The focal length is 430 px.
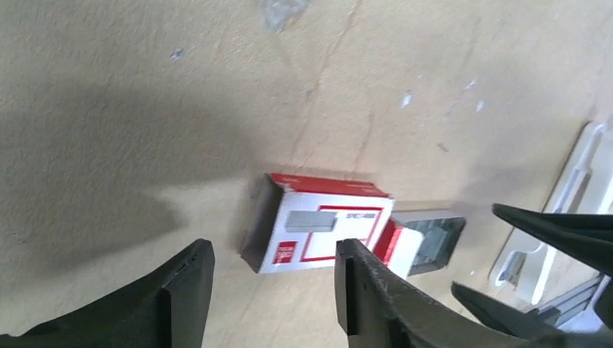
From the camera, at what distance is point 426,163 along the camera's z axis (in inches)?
9.56

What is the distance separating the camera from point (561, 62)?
301 millimetres

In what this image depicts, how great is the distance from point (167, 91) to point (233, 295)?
0.098m

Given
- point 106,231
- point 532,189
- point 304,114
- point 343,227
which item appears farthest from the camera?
point 532,189

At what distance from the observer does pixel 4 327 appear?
130 millimetres

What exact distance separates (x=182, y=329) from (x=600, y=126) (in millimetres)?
407

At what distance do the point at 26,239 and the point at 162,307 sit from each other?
0.062 metres

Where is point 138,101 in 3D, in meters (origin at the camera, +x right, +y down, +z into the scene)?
(-0.050, -0.022, 0.128)

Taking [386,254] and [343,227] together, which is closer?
[343,227]

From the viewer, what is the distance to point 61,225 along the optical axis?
12.8 centimetres

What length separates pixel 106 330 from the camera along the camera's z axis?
0.229 feet

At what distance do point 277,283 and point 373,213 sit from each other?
5.7 cm

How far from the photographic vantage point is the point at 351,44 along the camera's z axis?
17.2cm

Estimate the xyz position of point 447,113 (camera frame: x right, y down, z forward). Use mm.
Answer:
(77, -33, 236)

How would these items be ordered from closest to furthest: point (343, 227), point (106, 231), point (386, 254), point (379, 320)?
point (379, 320) → point (106, 231) → point (343, 227) → point (386, 254)

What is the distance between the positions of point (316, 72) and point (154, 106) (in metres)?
0.064

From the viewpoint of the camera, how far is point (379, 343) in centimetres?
8.7

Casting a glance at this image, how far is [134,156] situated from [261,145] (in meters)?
0.048

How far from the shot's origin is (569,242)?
0.218 m

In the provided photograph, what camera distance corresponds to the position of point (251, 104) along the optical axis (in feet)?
0.504

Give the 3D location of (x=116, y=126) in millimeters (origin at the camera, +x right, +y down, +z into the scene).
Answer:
(-57, -14, 127)

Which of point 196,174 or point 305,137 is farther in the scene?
point 305,137

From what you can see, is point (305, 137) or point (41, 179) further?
point (305, 137)
